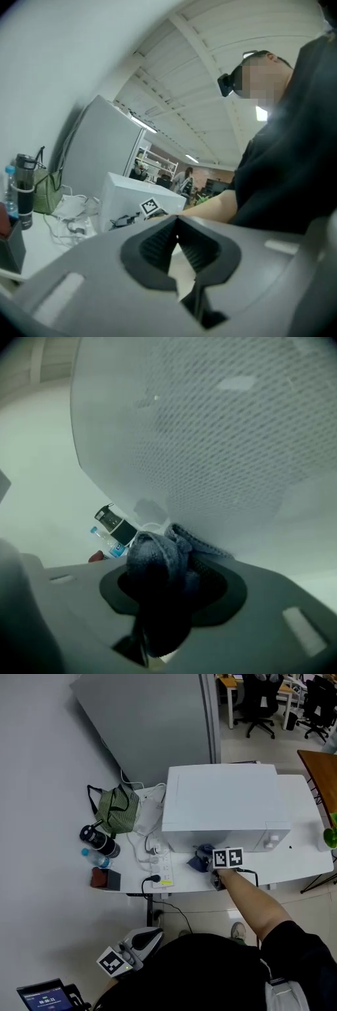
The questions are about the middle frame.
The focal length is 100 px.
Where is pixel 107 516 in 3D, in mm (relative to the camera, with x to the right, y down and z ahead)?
(-263, 47, 398)

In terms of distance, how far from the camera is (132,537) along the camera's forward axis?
0.425 metres

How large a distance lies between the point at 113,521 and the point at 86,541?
167mm

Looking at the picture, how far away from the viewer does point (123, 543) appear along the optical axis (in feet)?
1.346

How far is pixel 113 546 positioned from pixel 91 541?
0.113 m

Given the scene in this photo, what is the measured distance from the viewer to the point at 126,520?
1.680 feet

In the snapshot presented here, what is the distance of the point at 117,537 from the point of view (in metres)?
0.400

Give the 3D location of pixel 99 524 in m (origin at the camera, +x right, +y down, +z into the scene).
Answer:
(-0.327, 0.093, 0.423)

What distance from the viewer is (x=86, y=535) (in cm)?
38.1

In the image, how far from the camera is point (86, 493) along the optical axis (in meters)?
0.425

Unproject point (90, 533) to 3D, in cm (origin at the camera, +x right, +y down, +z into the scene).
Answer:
(-36.1, 12.6, 39.3)

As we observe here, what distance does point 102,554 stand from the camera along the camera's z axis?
1.147ft

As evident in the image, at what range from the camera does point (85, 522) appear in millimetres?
395

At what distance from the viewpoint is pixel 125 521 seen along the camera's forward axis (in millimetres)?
448
